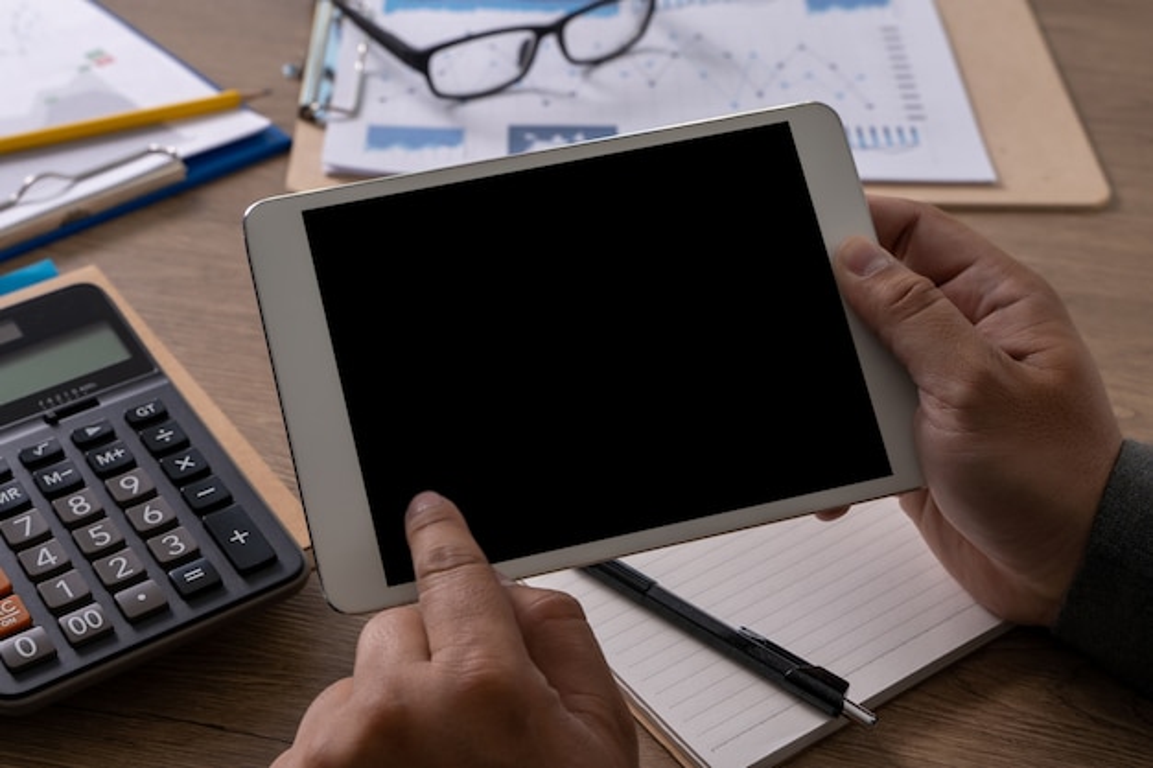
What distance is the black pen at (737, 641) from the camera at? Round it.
65 cm

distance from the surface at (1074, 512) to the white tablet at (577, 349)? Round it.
17 cm

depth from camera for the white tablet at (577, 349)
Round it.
63 cm

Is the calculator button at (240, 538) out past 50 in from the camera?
no

